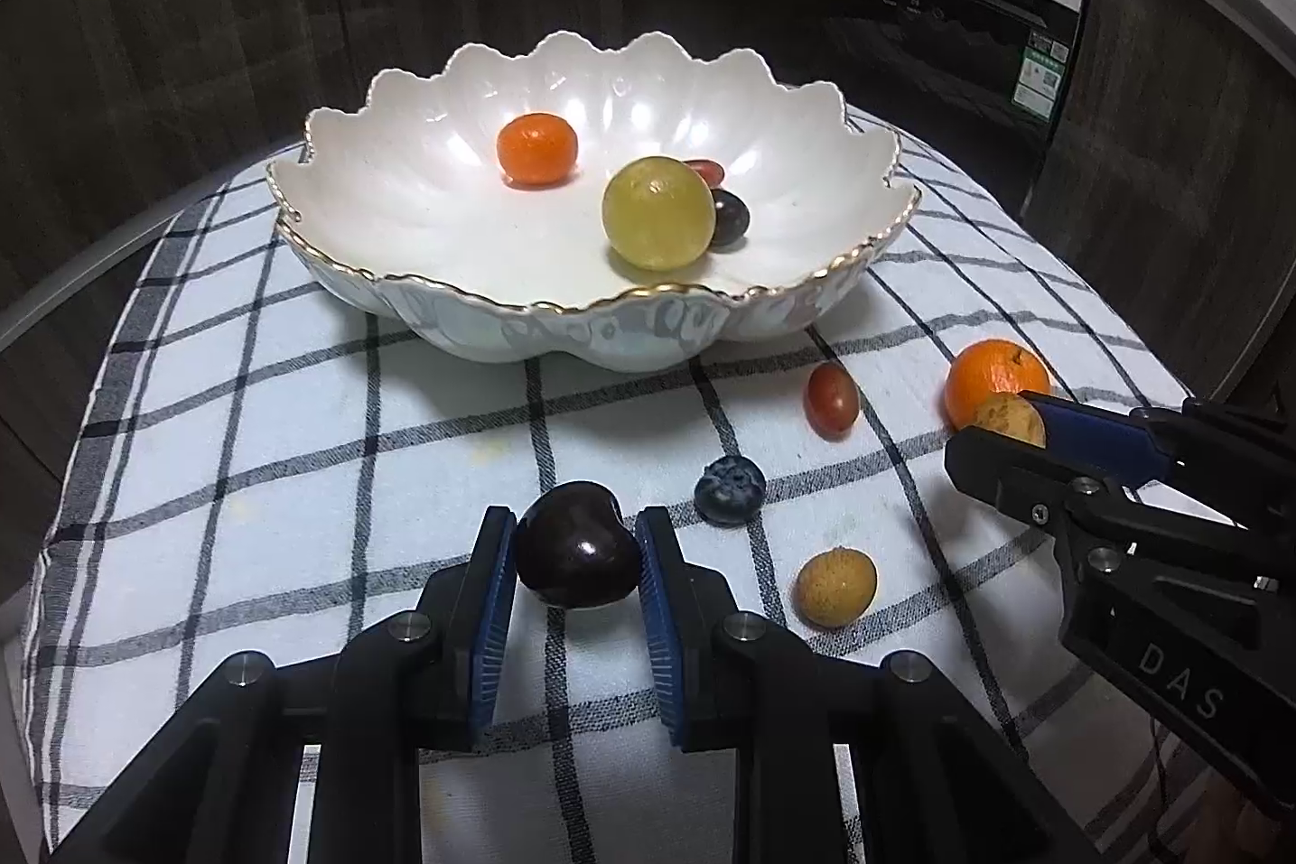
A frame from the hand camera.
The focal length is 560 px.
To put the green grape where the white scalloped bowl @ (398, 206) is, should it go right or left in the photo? left
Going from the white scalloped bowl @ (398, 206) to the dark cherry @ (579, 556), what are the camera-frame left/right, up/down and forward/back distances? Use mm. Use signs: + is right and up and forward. [91, -125, -161]
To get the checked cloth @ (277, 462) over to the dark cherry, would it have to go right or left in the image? right
